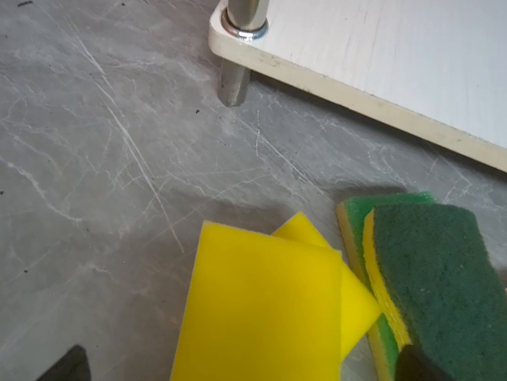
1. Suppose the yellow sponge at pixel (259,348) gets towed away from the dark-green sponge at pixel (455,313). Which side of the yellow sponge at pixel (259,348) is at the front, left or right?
Left
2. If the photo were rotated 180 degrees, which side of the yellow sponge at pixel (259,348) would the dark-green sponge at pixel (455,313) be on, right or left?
Left
